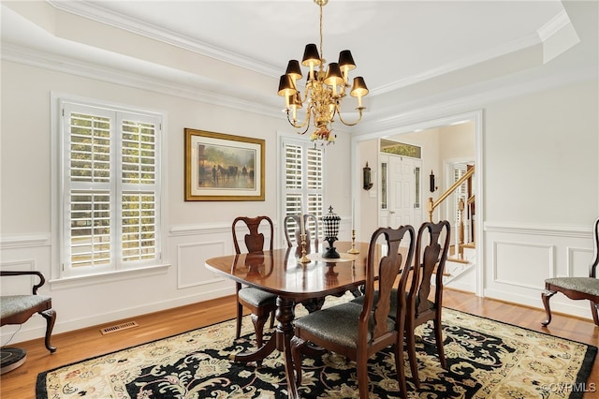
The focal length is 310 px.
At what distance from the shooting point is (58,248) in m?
2.90

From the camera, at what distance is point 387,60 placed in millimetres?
3707

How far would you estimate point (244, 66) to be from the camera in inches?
146

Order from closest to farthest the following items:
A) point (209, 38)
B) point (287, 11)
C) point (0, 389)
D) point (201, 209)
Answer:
point (0, 389) < point (287, 11) < point (209, 38) < point (201, 209)

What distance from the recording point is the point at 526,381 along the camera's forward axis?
6.80ft

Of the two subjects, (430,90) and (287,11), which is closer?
(287,11)

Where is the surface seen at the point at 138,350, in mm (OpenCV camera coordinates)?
(-1296, 1220, 2535)

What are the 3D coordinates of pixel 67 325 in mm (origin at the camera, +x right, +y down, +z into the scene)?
(-2162, 1175, 2932)

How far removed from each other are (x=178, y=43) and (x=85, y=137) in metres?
1.29

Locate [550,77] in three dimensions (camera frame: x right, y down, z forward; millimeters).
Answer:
(2689, -1307, 3361)

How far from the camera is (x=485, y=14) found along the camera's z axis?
9.04ft

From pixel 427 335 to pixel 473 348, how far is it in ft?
1.21

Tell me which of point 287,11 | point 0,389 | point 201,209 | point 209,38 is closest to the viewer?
point 0,389

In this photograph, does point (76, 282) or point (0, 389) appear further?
point (76, 282)

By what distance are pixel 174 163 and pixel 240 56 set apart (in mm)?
1430

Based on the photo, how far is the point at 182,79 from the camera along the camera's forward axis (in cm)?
345

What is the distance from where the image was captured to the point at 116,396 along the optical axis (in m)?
1.94

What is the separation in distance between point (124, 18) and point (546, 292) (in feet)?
15.2

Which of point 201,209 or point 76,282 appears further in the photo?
point 201,209

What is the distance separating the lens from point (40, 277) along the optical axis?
2.61 m

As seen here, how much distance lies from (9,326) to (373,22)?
4152 millimetres

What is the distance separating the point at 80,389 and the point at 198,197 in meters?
2.18

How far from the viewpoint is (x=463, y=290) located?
423 centimetres
